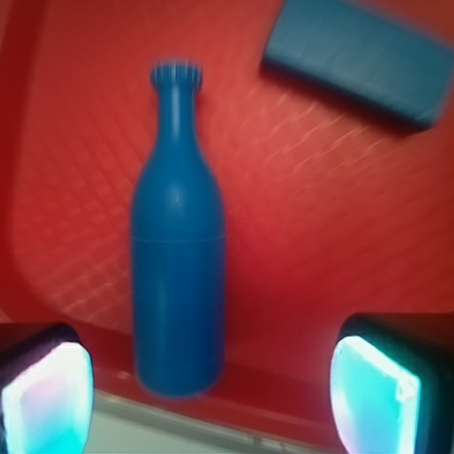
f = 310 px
the blue bottle real width	4 cm
approx. length of the blue bottle	13 cm
the blue bottle distance to camera	12 cm
